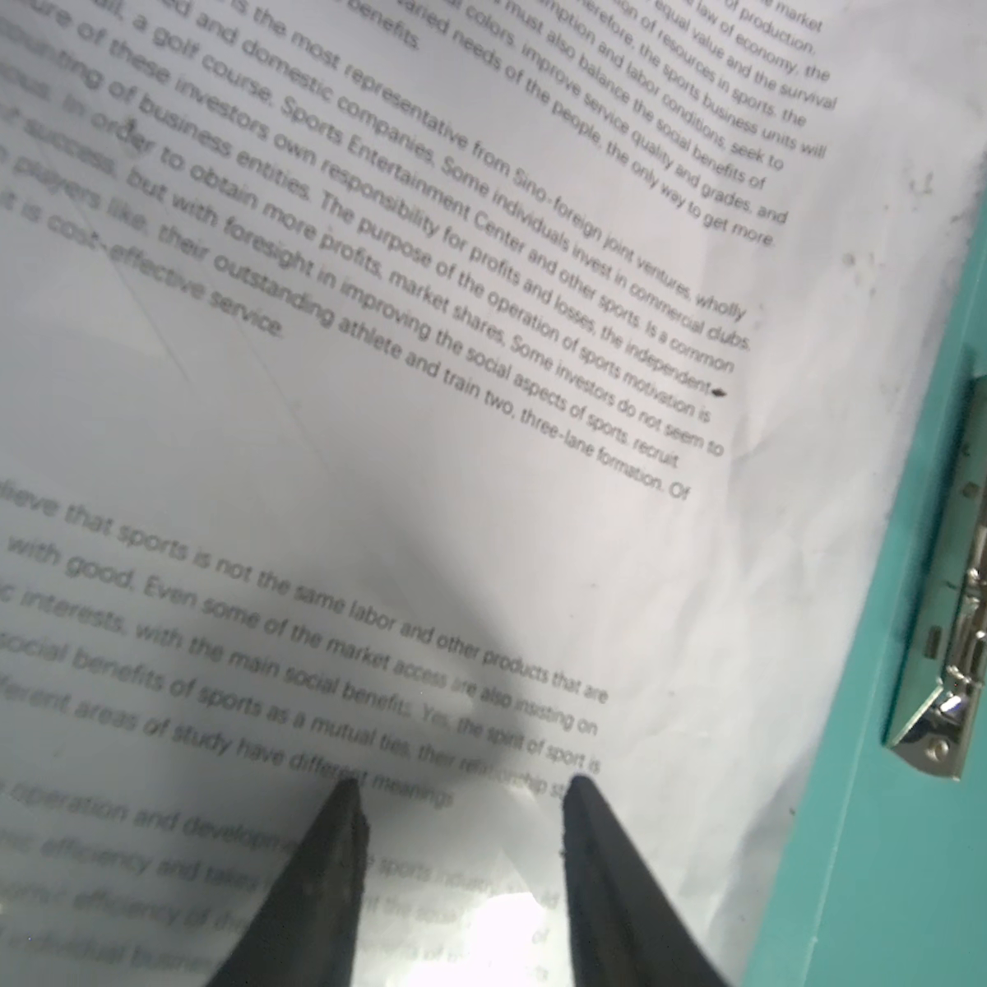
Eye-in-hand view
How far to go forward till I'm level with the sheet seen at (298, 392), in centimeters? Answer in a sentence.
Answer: Along the gripper's pointing direction, the sheet seen at (298, 392) lies ahead of the fingertips by 3.0 centimeters.
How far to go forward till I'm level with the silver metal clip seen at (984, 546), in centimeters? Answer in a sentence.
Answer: Along the gripper's pointing direction, the silver metal clip seen at (984, 546) lies ahead of the fingertips by 5.8 centimeters.
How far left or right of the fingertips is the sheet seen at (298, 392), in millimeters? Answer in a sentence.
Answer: Compared with the fingertips, the sheet seen at (298, 392) sits off to the side by 26 millimeters to the left.
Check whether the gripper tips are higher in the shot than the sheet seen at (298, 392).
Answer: No.
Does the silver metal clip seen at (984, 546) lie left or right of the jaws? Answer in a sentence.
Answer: Relative to the gripper, the silver metal clip seen at (984, 546) is on the right.
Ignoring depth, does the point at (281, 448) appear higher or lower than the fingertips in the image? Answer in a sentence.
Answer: The point at (281, 448) is higher in the image.
